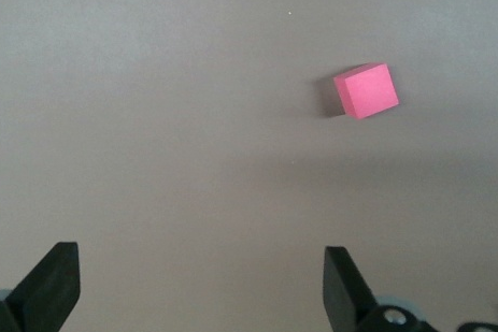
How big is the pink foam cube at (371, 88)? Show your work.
Real size ~ 7.3 cm
Opposite edges: (341, 100), (392, 80)
Size in pixels = sqrt((392 - 341)**2 + (100 - 80)**2) = 55 px
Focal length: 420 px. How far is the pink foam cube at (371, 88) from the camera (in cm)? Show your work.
Depth = focal length * real size / size in pixels = 420 * 7.3 / 55 = 55.7 cm
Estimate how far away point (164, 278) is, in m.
0.659
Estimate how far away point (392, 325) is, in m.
0.101
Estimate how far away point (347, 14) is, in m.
0.608
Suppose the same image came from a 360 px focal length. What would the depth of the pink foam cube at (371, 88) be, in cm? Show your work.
Depth = focal length * real size / size in pixels = 360 * 7.3 / 55 = 47.8 cm
